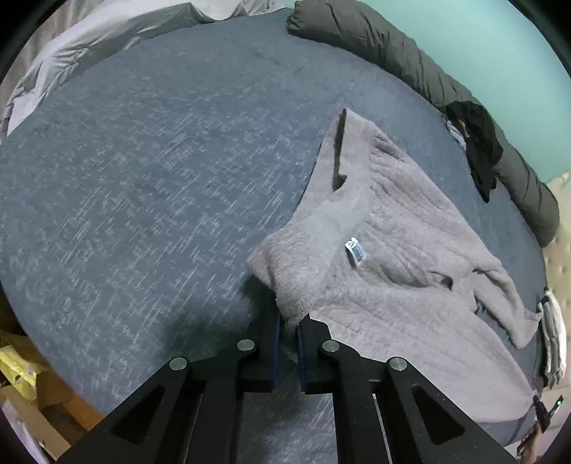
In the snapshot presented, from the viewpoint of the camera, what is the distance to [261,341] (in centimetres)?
8.4

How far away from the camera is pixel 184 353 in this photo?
0.146m

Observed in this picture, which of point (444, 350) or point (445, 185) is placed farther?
point (445, 185)

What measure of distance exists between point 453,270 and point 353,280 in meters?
0.179

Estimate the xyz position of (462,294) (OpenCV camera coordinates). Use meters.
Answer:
(0.281, 0.081, 0.260)

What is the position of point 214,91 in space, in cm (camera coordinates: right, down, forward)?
(-10.8, -23.3, 26.5)

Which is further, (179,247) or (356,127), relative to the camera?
(356,127)

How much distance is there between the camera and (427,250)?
0.238 metres

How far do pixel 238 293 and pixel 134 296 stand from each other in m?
0.091

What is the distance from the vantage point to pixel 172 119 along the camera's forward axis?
222 millimetres

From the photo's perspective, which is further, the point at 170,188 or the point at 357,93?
the point at 357,93

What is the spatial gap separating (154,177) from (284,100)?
0.782 feet

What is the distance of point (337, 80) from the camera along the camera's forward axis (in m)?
0.411

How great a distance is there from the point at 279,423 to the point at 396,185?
30.3cm

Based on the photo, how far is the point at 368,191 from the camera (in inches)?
9.58

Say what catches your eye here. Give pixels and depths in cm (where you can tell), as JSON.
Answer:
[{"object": "blue patterned bed", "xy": [143, 178], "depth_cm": 18.4}, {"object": "small white label", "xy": [356, 251], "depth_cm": 21.4}, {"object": "dark rolled duvet", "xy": [410, 61]}, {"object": "black garment", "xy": [478, 143]}, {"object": "grey knit sweater", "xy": [410, 221], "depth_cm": 25.0}]

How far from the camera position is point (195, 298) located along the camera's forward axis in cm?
16.6

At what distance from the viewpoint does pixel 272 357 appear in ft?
0.251
